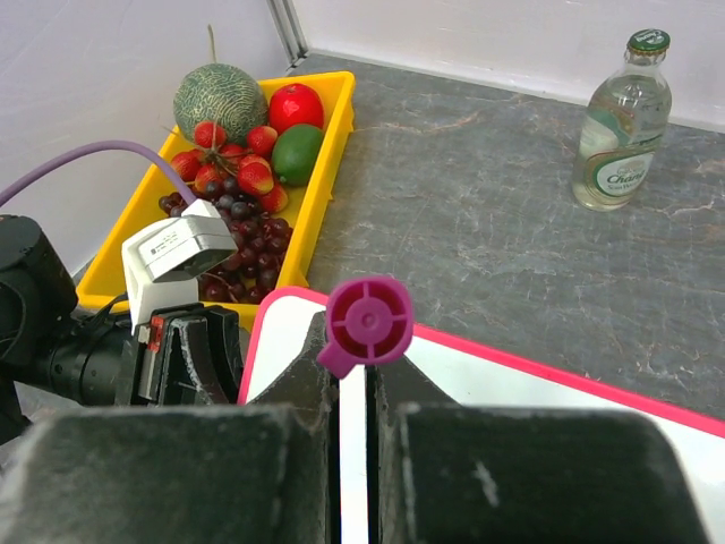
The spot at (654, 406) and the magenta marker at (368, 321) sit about 15.8 cm from each other.
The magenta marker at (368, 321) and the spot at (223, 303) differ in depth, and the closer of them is the magenta marker at (368, 321).
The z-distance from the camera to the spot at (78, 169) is 60.6 cm.
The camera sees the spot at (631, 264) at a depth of 41.1 cm.
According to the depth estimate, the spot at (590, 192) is 43.5 cm from the camera.
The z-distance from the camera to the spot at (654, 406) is 18.2 cm.
